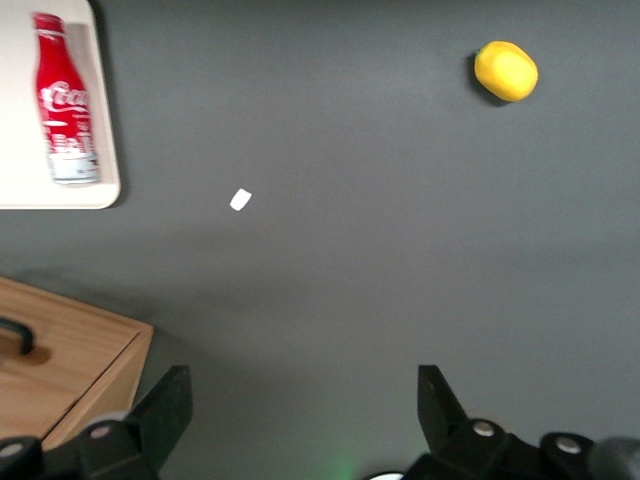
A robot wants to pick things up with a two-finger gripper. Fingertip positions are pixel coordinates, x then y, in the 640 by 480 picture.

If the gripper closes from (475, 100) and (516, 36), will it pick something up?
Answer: Yes

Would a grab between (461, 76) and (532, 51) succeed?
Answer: Yes

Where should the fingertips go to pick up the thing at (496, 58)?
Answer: [[483, 104], [519, 40]]

